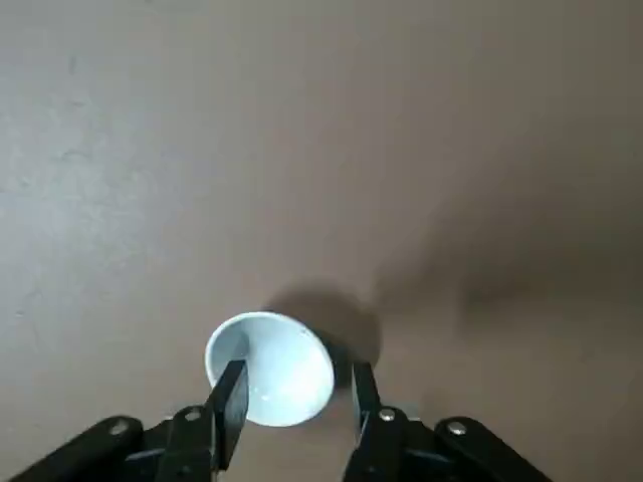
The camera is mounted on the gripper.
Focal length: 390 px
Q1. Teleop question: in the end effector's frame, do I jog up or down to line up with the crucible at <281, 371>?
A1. down

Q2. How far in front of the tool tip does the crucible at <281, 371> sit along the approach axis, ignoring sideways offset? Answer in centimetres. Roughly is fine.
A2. about 5 cm

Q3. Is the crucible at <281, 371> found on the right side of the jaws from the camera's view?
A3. no

